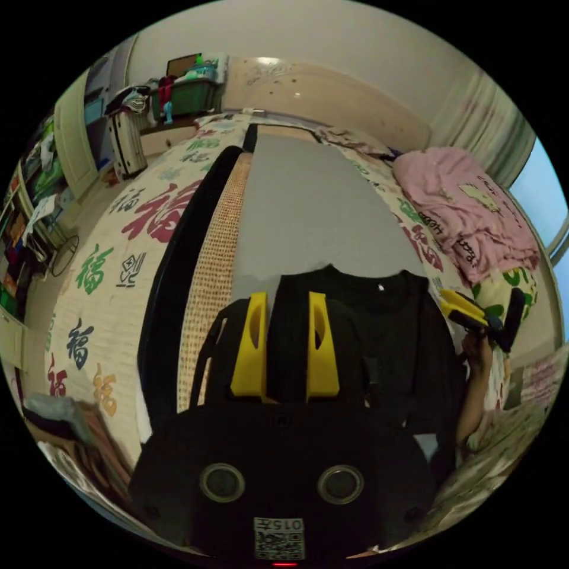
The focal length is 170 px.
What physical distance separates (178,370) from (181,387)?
0.075 feet

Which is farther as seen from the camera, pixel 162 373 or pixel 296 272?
pixel 296 272

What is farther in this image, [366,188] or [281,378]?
[366,188]

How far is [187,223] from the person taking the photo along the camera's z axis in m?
0.259

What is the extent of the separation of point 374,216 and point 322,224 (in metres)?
0.218

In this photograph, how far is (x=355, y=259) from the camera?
323mm

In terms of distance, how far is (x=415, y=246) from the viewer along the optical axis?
1.400ft

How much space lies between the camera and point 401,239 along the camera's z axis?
0.411 meters

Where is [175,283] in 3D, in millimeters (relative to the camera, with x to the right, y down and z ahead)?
(-164, -10, 216)

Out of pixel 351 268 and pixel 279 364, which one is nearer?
pixel 279 364

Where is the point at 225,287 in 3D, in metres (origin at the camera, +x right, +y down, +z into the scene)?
(-0.091, -0.003, 0.240)

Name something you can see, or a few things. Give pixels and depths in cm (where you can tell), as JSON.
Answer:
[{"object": "black t-shirt", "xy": [355, 319]}, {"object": "grey mat", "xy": [308, 207], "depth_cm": 37.3}]

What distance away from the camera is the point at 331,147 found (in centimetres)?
74.9

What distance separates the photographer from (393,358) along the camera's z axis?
22.7 cm

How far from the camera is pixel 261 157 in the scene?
18.94 inches

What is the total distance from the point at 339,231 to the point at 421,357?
1.039 ft

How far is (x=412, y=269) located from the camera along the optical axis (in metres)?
0.359

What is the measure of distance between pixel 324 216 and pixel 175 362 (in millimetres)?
406
